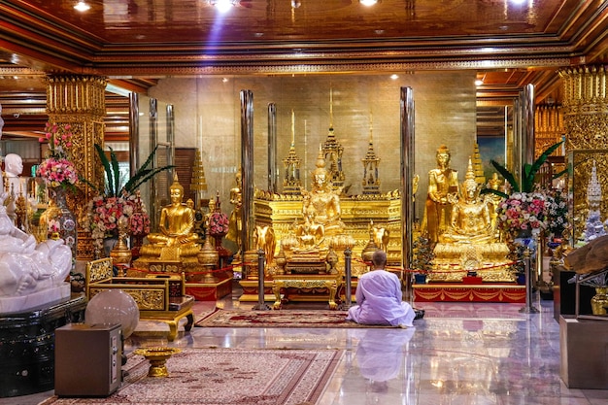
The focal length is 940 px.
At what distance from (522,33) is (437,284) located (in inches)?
129

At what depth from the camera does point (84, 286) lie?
8477 mm

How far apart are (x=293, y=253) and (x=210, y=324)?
6.23 ft

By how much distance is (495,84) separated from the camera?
1506 centimetres

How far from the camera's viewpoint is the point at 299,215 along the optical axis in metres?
13.3

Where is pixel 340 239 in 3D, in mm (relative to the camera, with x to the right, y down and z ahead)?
(481, 487, 12359)

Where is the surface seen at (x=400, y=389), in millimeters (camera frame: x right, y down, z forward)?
(679, 1318, 6582)

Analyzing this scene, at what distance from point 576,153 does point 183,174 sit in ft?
21.7

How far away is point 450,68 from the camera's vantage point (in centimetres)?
1195

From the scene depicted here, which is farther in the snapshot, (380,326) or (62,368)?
(380,326)

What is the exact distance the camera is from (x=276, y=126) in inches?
561

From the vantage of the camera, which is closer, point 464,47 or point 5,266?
point 5,266

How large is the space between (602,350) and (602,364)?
105mm

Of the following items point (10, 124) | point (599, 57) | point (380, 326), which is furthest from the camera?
point (10, 124)

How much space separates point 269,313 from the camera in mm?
10672

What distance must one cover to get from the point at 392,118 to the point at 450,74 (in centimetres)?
108

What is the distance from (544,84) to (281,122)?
4.18 m

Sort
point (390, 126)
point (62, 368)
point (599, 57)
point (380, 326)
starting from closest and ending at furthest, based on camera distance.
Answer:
1. point (62, 368)
2. point (380, 326)
3. point (599, 57)
4. point (390, 126)

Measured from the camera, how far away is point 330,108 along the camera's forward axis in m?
14.3

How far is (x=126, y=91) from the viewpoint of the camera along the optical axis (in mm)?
15484

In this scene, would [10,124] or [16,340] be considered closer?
[16,340]

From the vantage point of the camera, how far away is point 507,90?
1527 centimetres

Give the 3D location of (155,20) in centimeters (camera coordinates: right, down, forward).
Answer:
(-169, -207, 1067)
